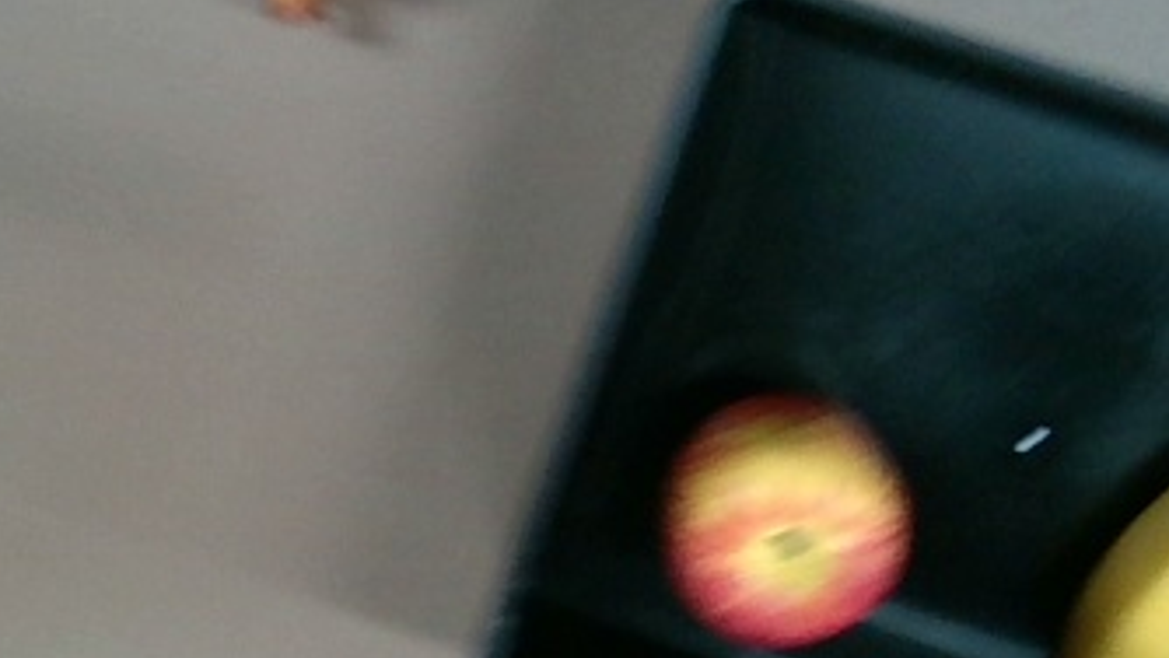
the apple at pixel (x=785, y=495) distance from lens - 39.8 centimeters
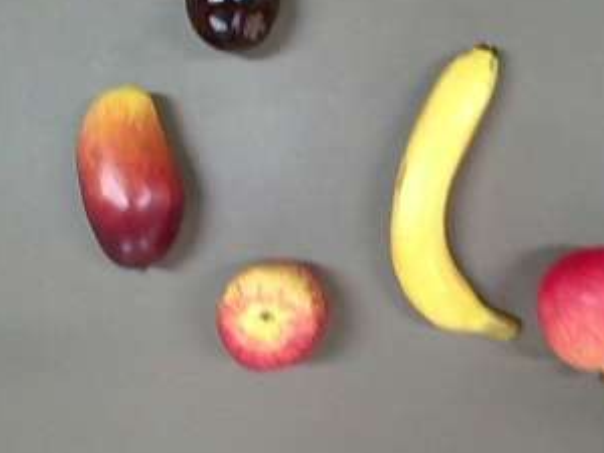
the apple at pixel (x=270, y=317) distance from lens - 49.6 centimeters
